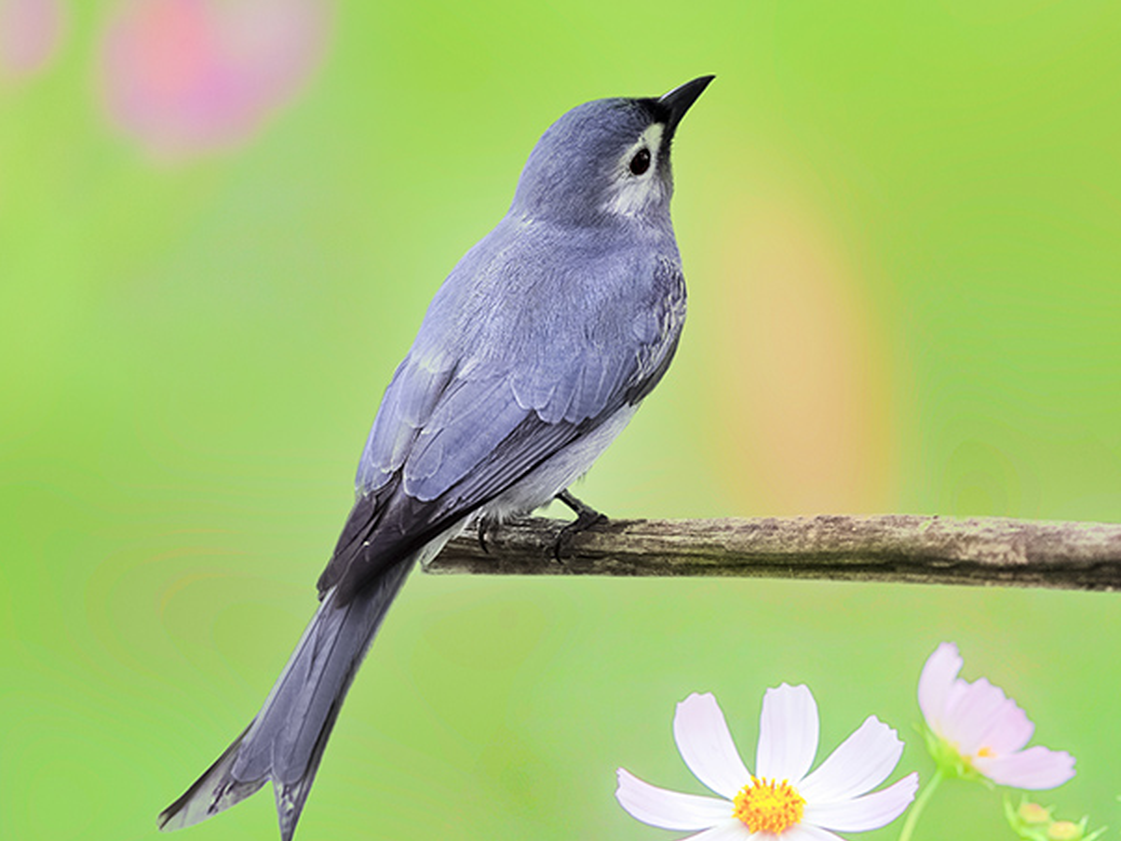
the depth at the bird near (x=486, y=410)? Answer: In camera coordinates, the bird near (x=486, y=410) has a depth of 718 mm.
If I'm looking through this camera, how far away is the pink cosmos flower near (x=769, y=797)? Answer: Looking through the camera, the pink cosmos flower near (x=769, y=797) is about 572 mm away.
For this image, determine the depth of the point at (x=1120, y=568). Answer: In camera coordinates, the point at (x=1120, y=568) has a depth of 623 mm.
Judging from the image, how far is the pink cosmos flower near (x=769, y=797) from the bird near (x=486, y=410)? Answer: From the pink cosmos flower near (x=769, y=797) to the bird near (x=486, y=410) it is 187 mm.
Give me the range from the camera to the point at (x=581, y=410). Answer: The point at (x=581, y=410) sits 735 mm from the camera.
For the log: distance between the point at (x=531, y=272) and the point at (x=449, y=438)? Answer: Going straight from the point at (x=531, y=272) to the point at (x=449, y=438) covers 79 mm.
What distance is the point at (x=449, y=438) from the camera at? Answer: The camera's distance to the point at (x=449, y=438) comes out to 708 mm.
